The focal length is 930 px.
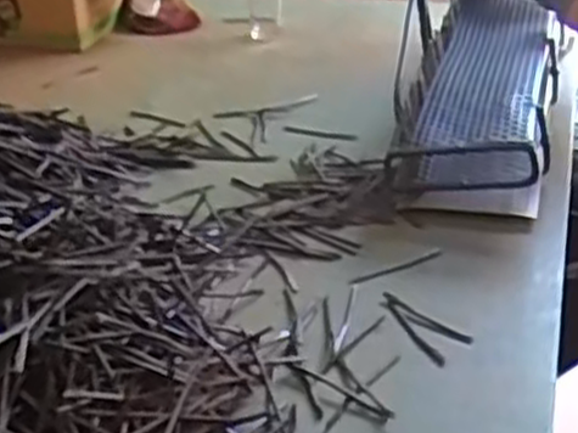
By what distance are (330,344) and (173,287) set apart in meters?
0.137

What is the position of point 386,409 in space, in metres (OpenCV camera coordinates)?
(0.072, 0.141, 0.687)

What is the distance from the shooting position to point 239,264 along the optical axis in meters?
0.889

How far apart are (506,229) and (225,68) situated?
612 millimetres

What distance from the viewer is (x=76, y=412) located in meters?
0.636

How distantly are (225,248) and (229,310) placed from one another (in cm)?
11.8

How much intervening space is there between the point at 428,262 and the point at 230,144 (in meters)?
0.351

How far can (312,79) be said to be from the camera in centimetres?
134.0

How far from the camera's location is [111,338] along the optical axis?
2.195 feet

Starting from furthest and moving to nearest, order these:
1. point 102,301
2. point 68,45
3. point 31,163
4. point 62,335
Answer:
point 68,45 → point 31,163 → point 102,301 → point 62,335

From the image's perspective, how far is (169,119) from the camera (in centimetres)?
121.5

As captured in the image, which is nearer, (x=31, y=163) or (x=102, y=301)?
(x=102, y=301)

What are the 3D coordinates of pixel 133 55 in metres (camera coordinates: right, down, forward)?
(-0.235, -0.246, 1.439)

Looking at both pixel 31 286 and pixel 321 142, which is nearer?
pixel 31 286

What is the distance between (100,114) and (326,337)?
570 millimetres

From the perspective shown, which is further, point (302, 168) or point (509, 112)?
point (302, 168)

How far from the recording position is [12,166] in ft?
2.591

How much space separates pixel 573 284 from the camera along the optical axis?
97.7cm

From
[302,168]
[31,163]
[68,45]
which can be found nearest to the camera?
[31,163]

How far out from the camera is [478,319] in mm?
780

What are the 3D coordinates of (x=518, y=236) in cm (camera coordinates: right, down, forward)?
(22.7, 2.0, 90.6)

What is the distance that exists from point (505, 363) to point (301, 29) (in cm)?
88.6

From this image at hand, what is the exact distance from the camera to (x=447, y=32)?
112.9 cm
